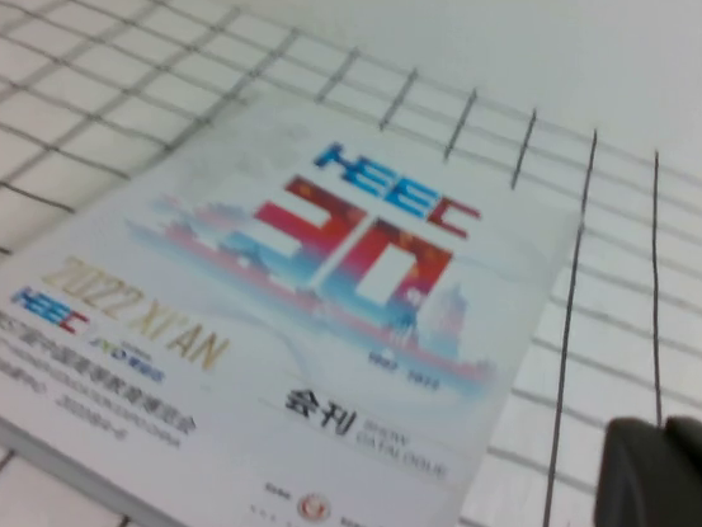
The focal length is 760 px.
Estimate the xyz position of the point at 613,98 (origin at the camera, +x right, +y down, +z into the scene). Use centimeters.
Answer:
(20.0, -12.6, 58.7)

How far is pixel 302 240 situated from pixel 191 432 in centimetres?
13.3

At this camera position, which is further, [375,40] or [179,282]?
[375,40]

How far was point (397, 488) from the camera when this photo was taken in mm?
288

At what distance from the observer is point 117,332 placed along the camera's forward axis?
31.4cm

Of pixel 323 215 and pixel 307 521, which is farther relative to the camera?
pixel 323 215

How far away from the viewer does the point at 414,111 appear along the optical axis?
560 millimetres

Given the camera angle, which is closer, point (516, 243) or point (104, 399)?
point (104, 399)

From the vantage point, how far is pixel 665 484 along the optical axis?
0.091m

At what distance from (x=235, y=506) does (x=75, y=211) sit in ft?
0.614

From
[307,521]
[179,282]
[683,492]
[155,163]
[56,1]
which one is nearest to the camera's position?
[683,492]

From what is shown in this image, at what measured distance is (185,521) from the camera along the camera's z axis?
0.260 m

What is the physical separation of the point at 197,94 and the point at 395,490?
313mm

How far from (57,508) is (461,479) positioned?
0.485 feet

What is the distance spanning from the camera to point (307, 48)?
591 millimetres

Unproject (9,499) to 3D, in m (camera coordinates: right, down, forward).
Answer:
(-0.117, 0.081, 0.262)

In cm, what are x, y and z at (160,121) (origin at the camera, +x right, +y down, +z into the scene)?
(-11.6, -8.7, 46.6)

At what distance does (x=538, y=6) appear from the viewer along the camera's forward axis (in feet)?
1.827

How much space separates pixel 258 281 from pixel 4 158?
0.157m

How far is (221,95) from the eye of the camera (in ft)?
1.663

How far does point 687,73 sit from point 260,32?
31.7 cm

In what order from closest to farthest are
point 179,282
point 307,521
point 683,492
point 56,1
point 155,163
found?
1. point 683,492
2. point 307,521
3. point 179,282
4. point 155,163
5. point 56,1

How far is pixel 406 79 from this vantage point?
0.595m
